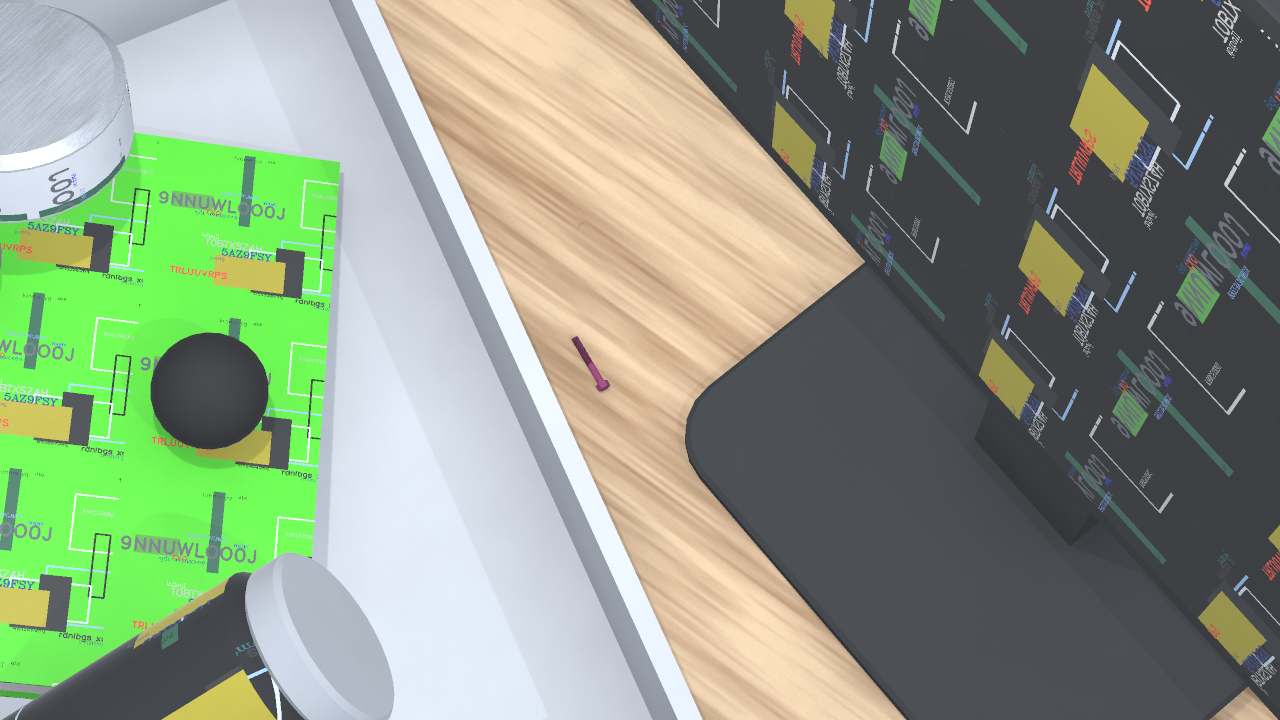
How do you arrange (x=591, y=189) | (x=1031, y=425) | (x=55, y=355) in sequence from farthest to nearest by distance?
(x=591, y=189), (x=55, y=355), (x=1031, y=425)

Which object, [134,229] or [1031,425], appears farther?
[134,229]

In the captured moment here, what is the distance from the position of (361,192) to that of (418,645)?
0.187 metres

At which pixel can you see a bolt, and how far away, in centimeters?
(591, 365), 104.6 centimeters

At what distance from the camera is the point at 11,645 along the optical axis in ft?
3.056

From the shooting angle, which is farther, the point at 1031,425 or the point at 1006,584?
the point at 1006,584

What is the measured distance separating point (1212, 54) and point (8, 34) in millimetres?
504

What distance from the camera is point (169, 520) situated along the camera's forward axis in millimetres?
969

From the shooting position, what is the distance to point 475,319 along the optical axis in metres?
1.035

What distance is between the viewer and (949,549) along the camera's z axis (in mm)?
1015

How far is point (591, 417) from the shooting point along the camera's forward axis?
104.3 centimetres

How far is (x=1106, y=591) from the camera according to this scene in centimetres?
100.9

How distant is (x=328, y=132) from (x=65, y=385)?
16.4 centimetres

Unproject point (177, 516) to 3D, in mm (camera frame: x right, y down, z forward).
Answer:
(-169, 57, 970)

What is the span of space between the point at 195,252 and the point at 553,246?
143 mm

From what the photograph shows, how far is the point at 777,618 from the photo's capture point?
1.018 metres

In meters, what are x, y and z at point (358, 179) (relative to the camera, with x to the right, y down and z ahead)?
(-0.113, -0.073, 1.072)

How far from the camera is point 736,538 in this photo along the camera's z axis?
3.371ft
